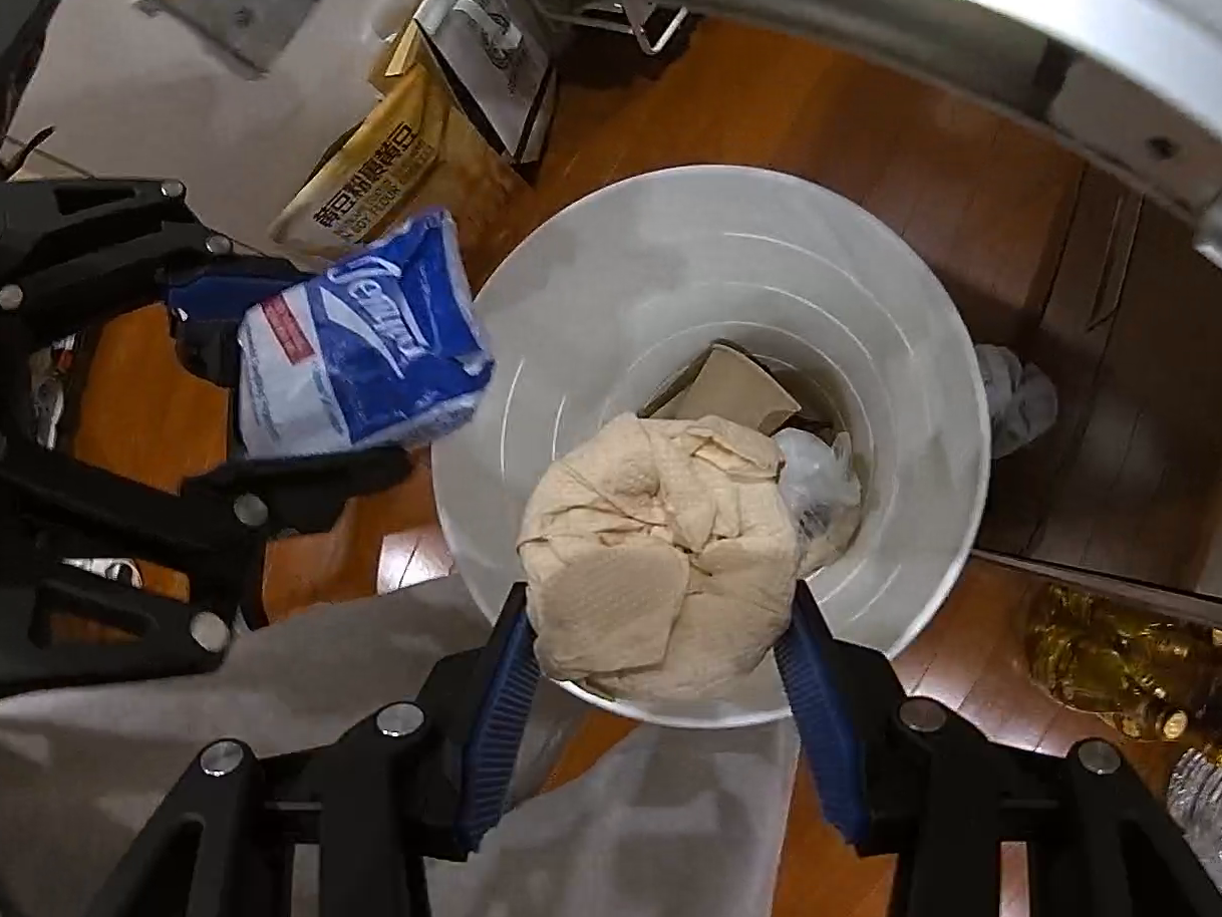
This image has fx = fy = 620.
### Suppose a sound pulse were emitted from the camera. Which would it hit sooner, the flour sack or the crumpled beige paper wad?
the crumpled beige paper wad

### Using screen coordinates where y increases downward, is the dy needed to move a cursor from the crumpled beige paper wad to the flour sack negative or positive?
negative

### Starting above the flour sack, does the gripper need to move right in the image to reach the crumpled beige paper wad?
yes

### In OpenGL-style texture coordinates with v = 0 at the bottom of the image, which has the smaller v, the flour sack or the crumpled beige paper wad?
the crumpled beige paper wad

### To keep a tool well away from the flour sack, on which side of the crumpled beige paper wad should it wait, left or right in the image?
right

